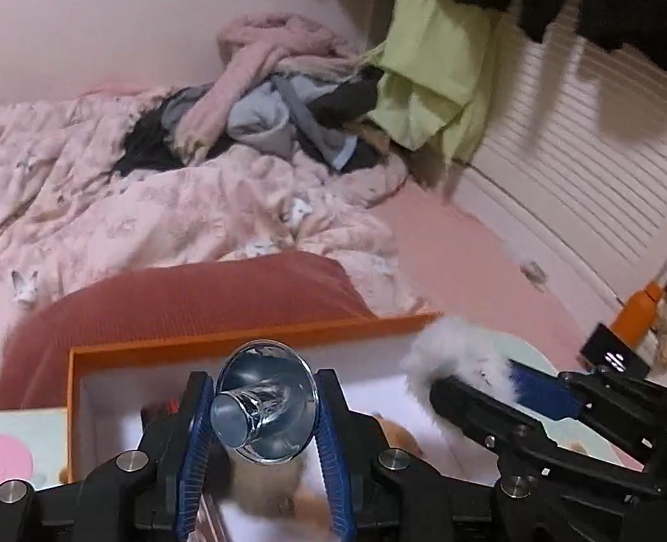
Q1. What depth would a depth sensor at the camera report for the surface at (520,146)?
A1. The surface at (520,146) sits 85.6 centimeters from the camera.

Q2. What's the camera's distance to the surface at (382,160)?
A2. The z-distance from the camera to the surface at (382,160) is 95.7 centimeters.

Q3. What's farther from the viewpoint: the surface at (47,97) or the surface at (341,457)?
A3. Of the surface at (47,97) and the surface at (341,457), the camera is farther from the surface at (47,97).

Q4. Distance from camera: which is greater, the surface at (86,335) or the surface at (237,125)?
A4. When the surface at (86,335) and the surface at (237,125) are compared by camera distance, the farther is the surface at (237,125).

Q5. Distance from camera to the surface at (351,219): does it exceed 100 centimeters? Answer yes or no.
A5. No

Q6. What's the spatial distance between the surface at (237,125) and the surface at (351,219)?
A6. distance from the surface at (237,125) to the surface at (351,219) is roughly 34.5 centimeters

